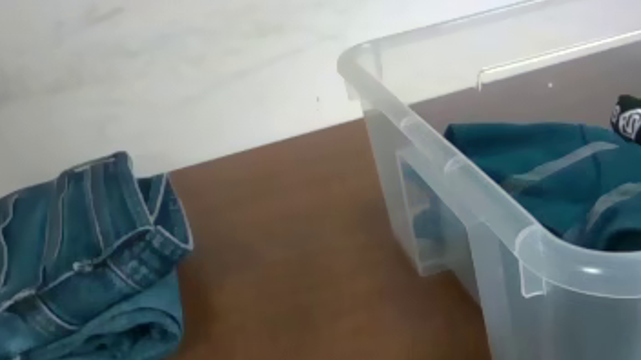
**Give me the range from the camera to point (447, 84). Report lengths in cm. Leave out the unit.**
41.2

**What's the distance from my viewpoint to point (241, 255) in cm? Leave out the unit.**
45.5

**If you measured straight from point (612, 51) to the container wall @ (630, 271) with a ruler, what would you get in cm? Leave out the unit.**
31.0

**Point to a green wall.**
Not visible.

